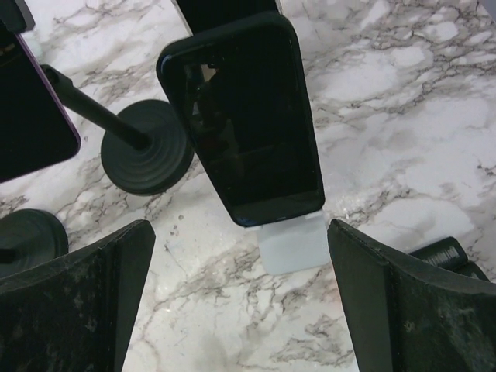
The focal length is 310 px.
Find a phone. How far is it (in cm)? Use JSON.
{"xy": [231, 79], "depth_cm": 15.9}
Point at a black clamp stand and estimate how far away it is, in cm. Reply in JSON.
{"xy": [147, 150], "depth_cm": 33.0}
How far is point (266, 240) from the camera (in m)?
0.296
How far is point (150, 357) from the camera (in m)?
0.298
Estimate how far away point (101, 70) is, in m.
0.391
